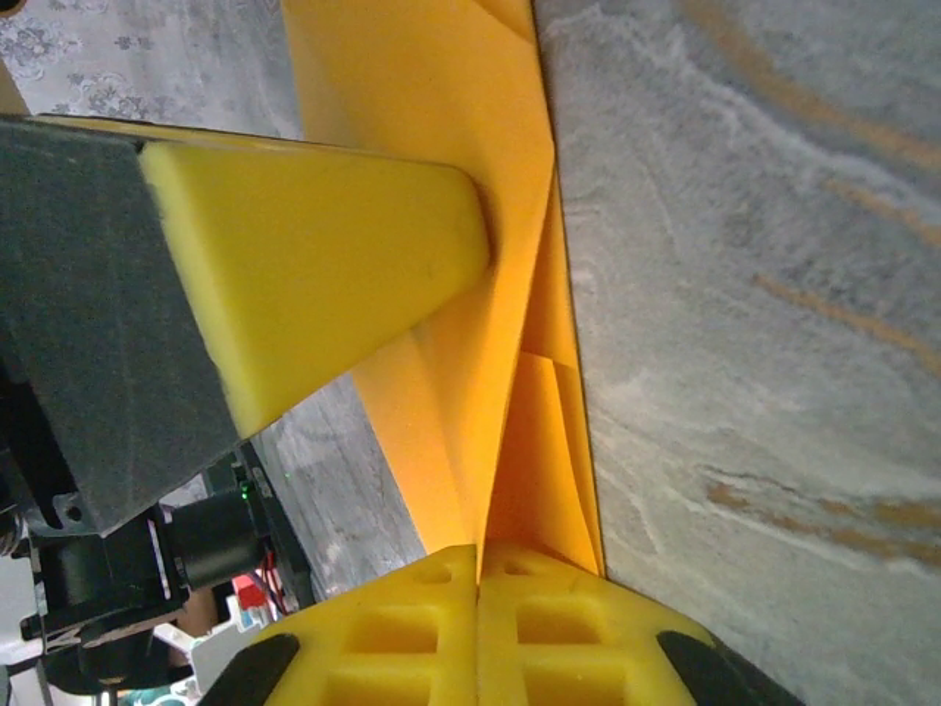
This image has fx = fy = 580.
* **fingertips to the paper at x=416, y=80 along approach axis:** 1.0 inches
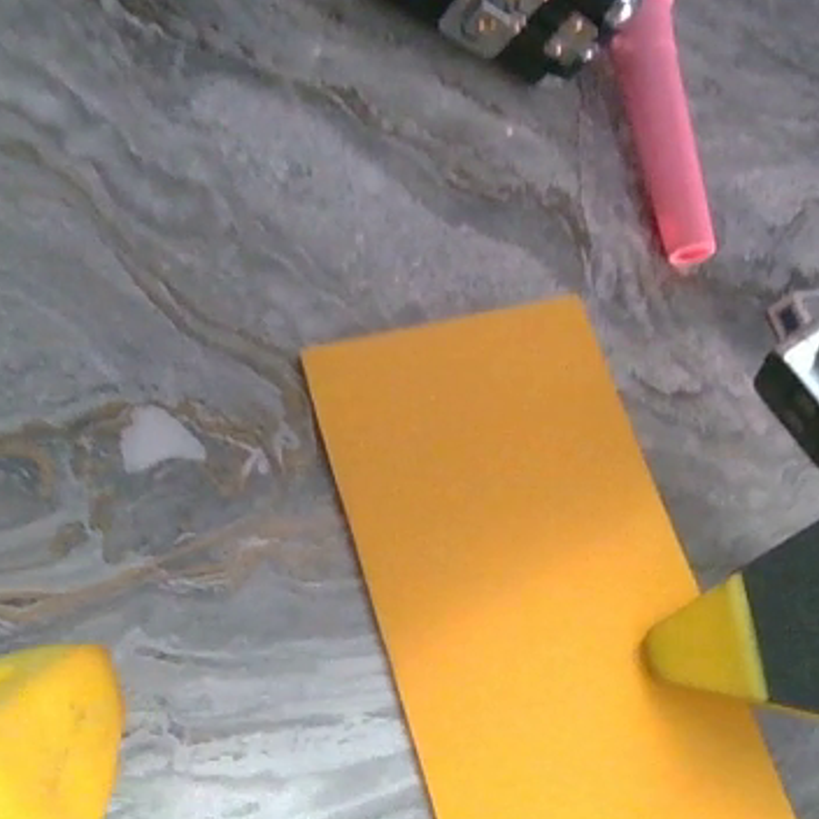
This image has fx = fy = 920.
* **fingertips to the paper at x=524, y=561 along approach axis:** 6.2 inches
